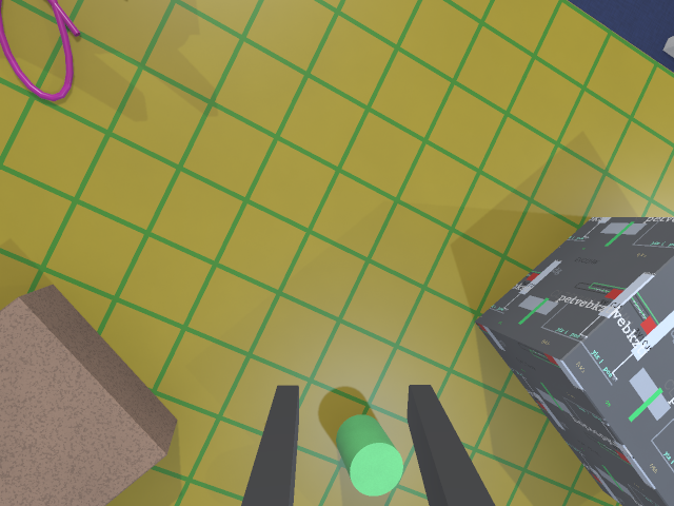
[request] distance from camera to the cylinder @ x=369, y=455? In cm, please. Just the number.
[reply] 30.6
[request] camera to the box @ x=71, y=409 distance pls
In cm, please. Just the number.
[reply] 26.4
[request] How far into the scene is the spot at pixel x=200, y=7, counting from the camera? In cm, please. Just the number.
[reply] 30.9
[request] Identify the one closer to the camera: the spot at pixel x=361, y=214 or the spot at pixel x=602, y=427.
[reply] spot at pixel x=602, y=427
